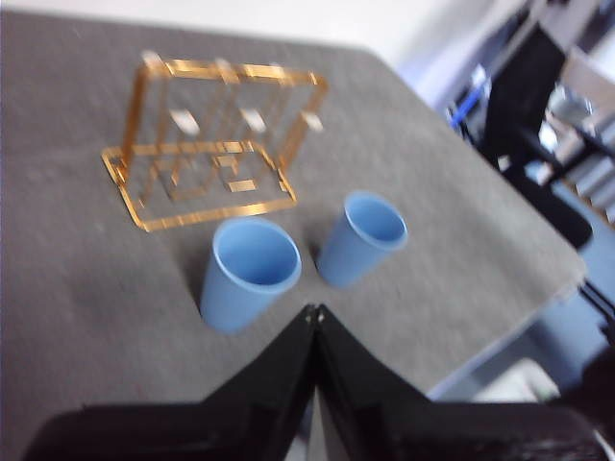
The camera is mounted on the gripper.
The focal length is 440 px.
The light blue cup seen at (255, 261) is roughly 0.079 m across.
End to end, the light blue cup seen at (255, 261) spans about 0.113 m.
